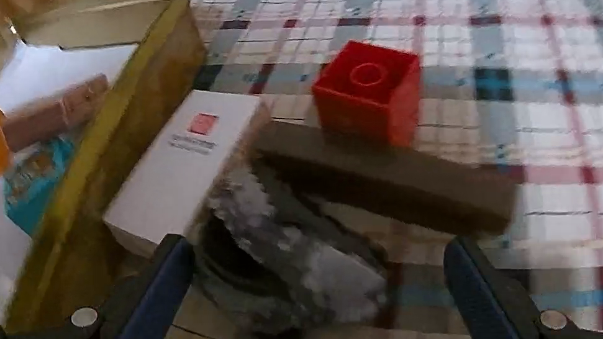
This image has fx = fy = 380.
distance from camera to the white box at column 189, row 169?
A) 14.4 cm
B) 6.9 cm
A

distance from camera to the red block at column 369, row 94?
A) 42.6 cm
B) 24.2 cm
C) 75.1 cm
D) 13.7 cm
D

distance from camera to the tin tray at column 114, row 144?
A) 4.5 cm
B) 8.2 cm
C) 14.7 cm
C

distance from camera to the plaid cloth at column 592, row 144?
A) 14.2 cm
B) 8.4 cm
A

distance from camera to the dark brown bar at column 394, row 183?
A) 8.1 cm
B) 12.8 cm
B

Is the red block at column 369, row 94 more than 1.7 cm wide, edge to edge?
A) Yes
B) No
A

